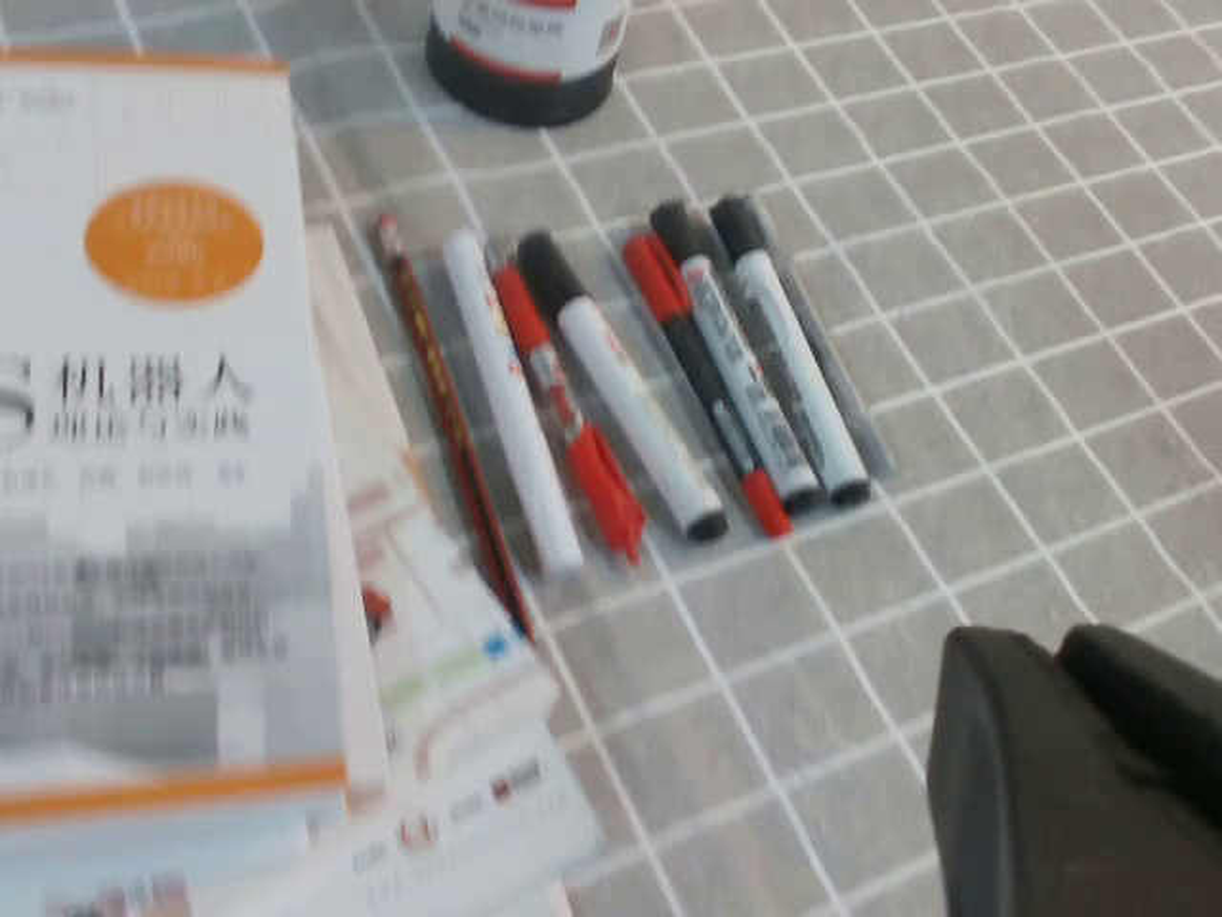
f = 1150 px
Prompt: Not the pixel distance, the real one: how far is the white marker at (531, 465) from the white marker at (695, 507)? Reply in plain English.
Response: The 3D distance between the white marker at (531, 465) and the white marker at (695, 507) comes to 5.8 cm.

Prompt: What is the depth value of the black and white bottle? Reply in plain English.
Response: The black and white bottle has a depth from the camera of 46.4 cm.

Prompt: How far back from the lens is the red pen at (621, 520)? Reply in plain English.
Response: The z-distance from the camera to the red pen at (621, 520) is 39.2 cm.

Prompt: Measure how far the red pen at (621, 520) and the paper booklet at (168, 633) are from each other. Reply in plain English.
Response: As the crow flies, the red pen at (621, 520) to the paper booklet at (168, 633) is 15.5 cm.

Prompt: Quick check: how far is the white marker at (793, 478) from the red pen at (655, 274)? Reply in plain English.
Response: Measured in 3D, the distance from the white marker at (793, 478) to the red pen at (655, 274) is 10.1 cm.

